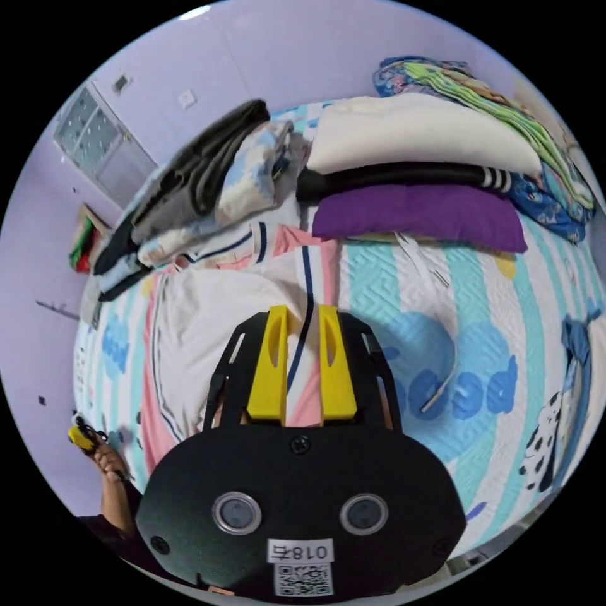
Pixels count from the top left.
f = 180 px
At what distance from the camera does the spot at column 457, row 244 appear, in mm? 160 mm, roughly.
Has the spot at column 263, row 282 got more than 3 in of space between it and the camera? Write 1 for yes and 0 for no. 1
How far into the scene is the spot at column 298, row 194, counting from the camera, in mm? About 186 mm from the camera.
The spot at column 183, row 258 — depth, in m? The spot at column 183, row 258 sits about 0.238 m away.
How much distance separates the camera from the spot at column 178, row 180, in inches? About 6.0 in.
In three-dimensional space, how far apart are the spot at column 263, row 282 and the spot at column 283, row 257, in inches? That's roughly 1.6 in.
